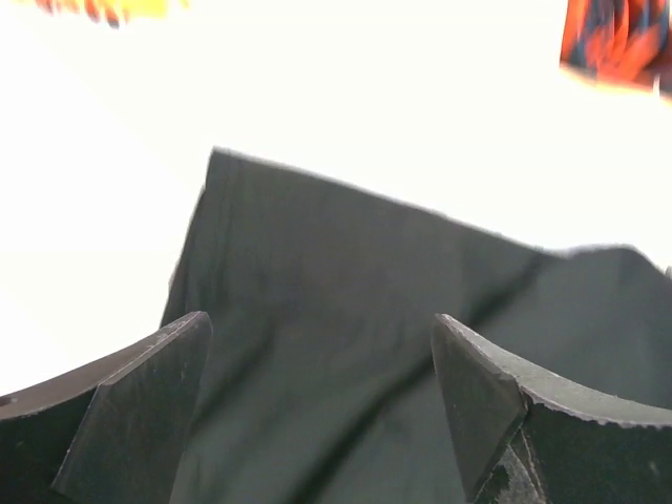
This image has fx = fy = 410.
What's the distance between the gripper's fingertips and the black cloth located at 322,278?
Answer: 100 mm
